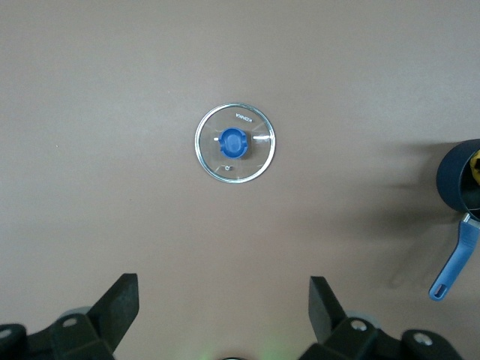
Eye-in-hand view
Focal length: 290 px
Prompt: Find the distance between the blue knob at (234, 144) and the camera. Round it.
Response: 58 cm

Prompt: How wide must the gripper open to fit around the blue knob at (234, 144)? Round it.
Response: 5 cm

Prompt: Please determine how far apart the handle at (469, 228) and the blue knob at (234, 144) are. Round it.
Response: 48 cm

